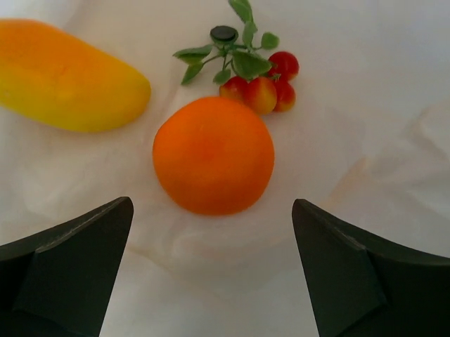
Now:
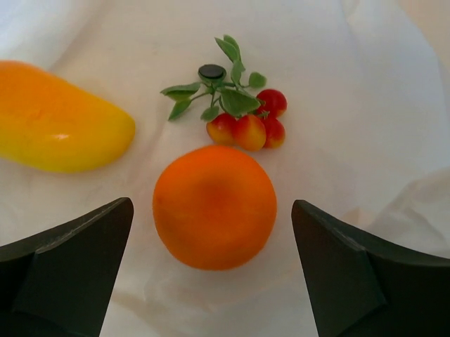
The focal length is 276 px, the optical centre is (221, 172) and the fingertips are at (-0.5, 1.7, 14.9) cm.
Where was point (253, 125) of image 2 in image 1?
[264, 88]
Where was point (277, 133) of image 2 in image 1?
[287, 96]
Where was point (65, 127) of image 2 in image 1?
[80, 86]
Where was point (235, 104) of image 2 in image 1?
[246, 67]
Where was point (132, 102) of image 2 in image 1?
[146, 66]
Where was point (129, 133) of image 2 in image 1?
[144, 95]
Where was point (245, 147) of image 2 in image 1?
[256, 110]
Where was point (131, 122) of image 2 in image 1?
[146, 83]
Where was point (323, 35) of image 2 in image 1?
out of view
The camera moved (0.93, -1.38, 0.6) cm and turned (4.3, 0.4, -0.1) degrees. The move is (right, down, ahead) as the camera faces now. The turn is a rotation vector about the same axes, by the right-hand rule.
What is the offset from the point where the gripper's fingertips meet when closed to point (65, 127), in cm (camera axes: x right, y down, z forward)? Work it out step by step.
Same point in image 1: (80, 86)
Lens distortion: small
Without the rotation = (80, 86) rotated by (-4.3, -0.4, 0.1) degrees = (81, 108)
Disparity in y = 108 - 127 = -19 px
Pixels from centre = 108 - 172 = -64 px
Depth = (focal length * move down - pixels from centre * move ahead) / disparity = (276 * (-1.38) - (-64) * 0.6) / (-19) = (-380.88 - (-38.4)) / (-19) = -342.48 / (-19) = 18.0 cm
Right of the camera ≈ -10.3 cm
Down from the camera ≈ -3.0 cm
From the fingertips = (right, down, depth) - fingertips = (-10.3, -3.0, 18.0) - (-0.5, 1.7, 14.9) = (-9.8, -4.7, 3.1) cm
Between the fingers? no
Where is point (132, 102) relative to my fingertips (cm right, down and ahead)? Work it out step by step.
Same point in image 1: (146, 66)
Lens distortion: small
Without the rotation = (146, 66) rotated by (-4.3, -0.4, 0.1) degrees = (146, 89)
Disparity in x = 146 - 132 = 14 px
Pixels from centre = 146 - 221 = -75 px
Depth = (focal length * move right - pixels from centre * move ahead) / disparity = (276 * 0.93 - (-75) * 0.6) / 14 = (256.68 - (-45)) / 14 = 301.68 / 14 = 21.5 cm
Right of the camera = (x - centre x) * depth / focal length = (132 - 221) * 21.5 / 276 = -6.9 cm
Down from the camera = (y - centre y) * depth / focal length = (102 - 172) * 21.5 / 276 = -5.5 cm
From the fingertips = (right, down, depth) - fingertips = (-6.9, -5.5, 21.5) - (-0.5, 1.7, 14.9) = (-6.4, -7.2, 6.6) cm
Between the fingers? no
